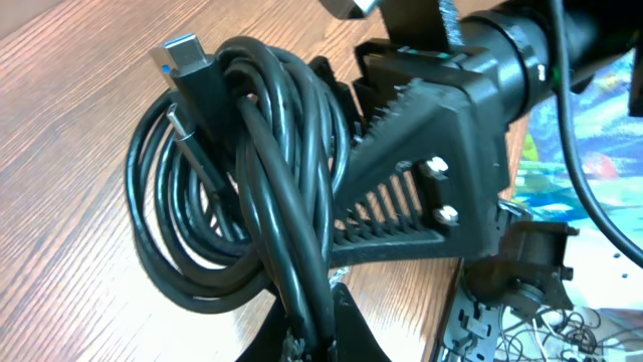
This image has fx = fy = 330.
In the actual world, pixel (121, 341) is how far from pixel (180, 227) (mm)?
Somewhere around 334 millimetres.
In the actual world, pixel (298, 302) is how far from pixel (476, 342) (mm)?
Somewhere around 424 millimetres.
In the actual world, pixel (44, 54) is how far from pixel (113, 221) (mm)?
Somewhere around 288 millimetres.
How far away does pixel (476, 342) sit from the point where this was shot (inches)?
16.1 inches or so.
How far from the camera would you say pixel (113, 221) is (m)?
Estimated at 0.404 metres.
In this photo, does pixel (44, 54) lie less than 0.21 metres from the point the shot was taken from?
No.
